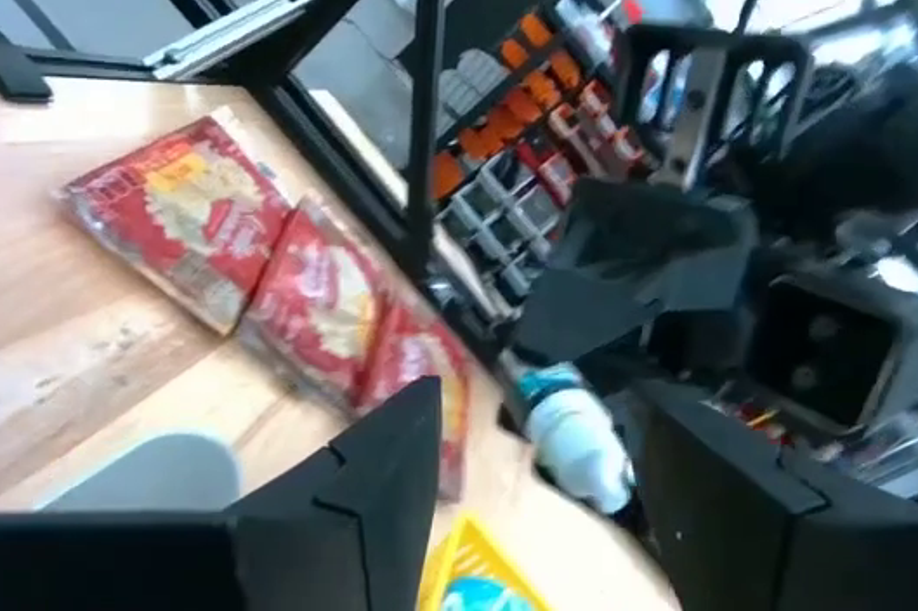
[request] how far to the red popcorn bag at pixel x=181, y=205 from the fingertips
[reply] 28.7 centimetres
